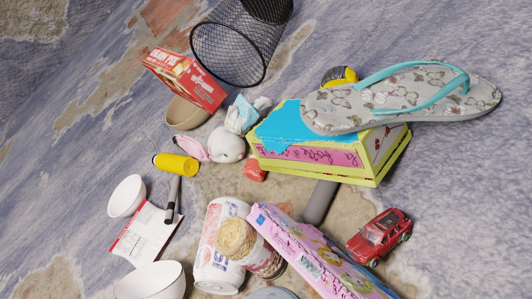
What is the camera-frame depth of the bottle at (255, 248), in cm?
53.9
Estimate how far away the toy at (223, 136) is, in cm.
75.8
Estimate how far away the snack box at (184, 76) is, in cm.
86.4
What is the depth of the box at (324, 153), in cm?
58.1
